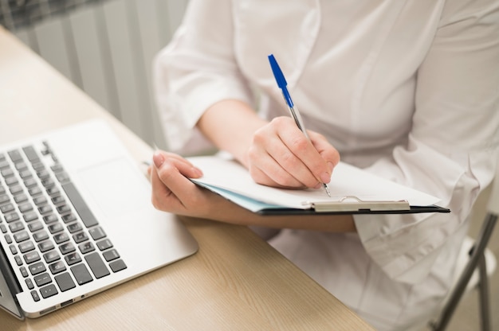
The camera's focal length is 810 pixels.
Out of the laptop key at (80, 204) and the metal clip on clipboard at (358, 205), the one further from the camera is the laptop key.
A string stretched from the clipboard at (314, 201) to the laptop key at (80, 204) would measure 30.6 centimetres.
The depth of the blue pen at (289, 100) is 85.9 centimetres.
